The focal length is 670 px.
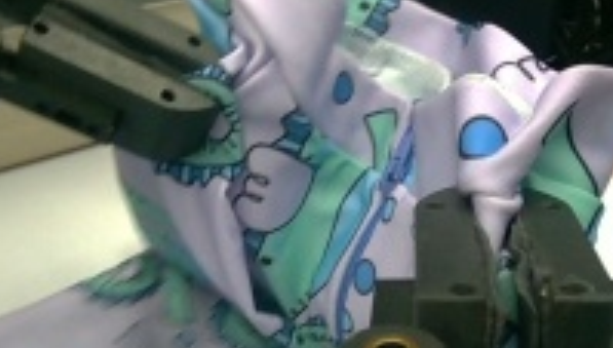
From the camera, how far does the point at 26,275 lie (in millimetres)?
297

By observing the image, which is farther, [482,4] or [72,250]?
[482,4]

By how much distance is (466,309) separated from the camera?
74 millimetres

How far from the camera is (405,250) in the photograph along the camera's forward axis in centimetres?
13.5

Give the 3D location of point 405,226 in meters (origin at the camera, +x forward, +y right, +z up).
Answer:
(0.139, 0.021, -0.011)

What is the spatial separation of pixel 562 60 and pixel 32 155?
5.166ft

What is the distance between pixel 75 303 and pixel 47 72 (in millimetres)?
141

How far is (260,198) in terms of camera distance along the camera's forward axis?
0.157 meters

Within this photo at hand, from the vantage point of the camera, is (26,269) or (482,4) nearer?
(26,269)

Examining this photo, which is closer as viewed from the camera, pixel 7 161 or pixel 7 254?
pixel 7 254

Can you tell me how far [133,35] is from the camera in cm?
17.6

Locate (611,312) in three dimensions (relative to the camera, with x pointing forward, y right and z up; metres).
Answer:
(0.071, 0.034, -0.016)

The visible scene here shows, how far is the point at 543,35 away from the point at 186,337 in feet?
4.904

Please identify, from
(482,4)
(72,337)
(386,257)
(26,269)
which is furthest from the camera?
(482,4)

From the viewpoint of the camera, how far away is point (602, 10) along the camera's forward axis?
5.781 ft

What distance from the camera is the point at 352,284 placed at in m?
0.141

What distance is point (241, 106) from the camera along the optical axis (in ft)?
0.523

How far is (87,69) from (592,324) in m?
0.120

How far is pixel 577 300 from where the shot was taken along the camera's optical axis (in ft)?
0.232

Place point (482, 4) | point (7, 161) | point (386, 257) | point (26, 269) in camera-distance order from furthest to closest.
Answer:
1. point (482, 4)
2. point (7, 161)
3. point (26, 269)
4. point (386, 257)

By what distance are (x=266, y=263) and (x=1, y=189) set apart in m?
0.230

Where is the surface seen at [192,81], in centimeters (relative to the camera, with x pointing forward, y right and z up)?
(16.8, -2.6, 2.2)
